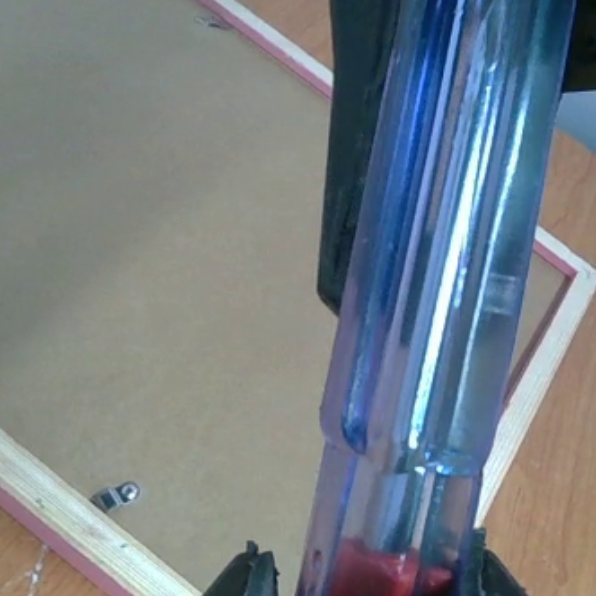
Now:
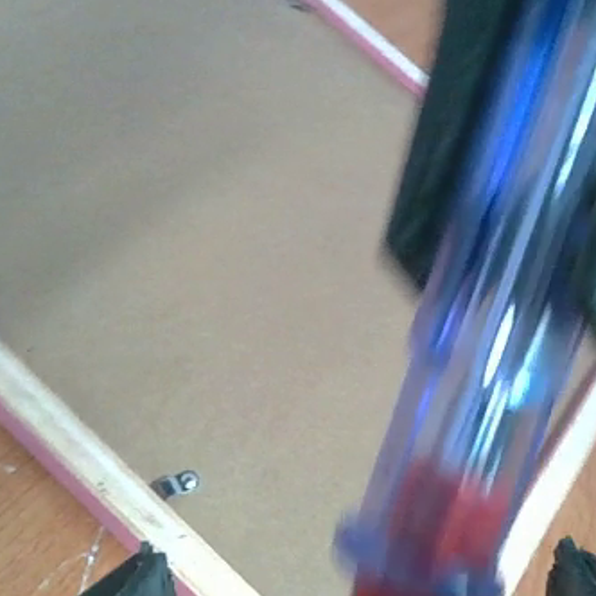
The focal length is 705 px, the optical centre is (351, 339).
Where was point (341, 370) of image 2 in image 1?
[278, 374]
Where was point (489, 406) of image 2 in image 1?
moved
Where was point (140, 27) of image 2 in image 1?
[58, 54]
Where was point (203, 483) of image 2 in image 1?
[144, 493]
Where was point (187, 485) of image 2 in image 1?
[128, 496]
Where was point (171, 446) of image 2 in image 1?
[109, 459]
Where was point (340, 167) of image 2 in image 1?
[266, 178]
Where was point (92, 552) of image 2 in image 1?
[36, 570]
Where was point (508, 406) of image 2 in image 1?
moved
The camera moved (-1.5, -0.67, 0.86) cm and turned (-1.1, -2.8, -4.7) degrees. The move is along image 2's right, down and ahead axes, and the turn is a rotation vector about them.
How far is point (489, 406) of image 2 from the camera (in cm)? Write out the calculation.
Same point in image 1: it moved, so can't triangulate
Depth ~ 8.3 cm
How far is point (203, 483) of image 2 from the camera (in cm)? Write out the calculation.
Same point in image 1: (144, 493)
Lens distortion: small
Without the rotation = (144, 493) rotated by (1.1, 2.8, 4.7) degrees = (170, 461)
Shift in x = 170 - 203 = -33 px
Pixels from centre = 170 - 351 = -181 px
Depth = (focal length * move right - pixels from centre * move ahead) / shift = (705 * (-1.5) - (-181) * 0.86) / (-33) = (-1057.5 - (-155.66)) / (-33) = -901.84 / (-33) = 27.3 cm
